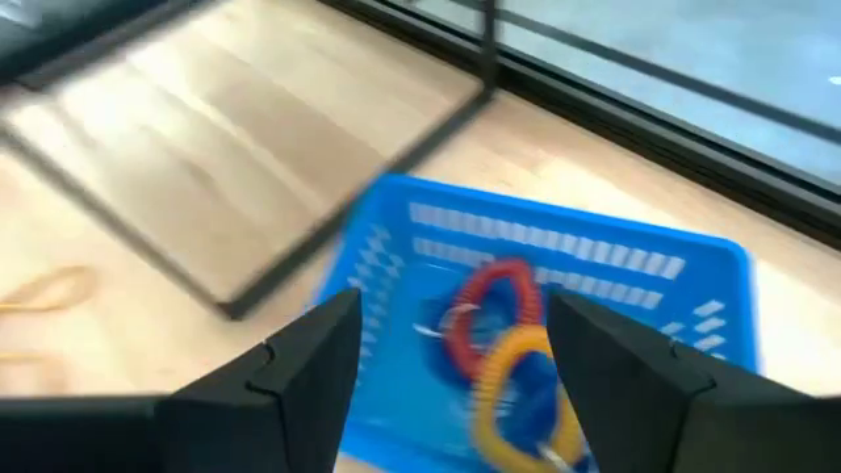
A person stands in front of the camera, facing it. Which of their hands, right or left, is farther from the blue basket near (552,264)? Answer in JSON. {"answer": "right"}
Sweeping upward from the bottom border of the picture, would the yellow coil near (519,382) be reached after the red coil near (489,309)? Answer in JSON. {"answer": "no"}
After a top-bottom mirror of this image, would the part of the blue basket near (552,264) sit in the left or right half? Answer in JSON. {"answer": "right"}
